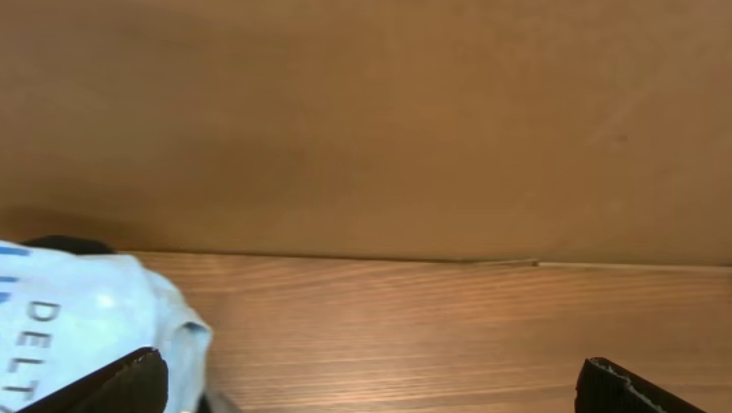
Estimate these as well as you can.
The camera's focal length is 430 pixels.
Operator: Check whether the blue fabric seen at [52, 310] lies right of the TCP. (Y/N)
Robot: N
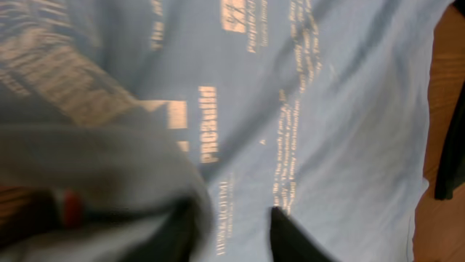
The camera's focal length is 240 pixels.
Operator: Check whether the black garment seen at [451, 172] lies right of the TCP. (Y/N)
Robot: Y
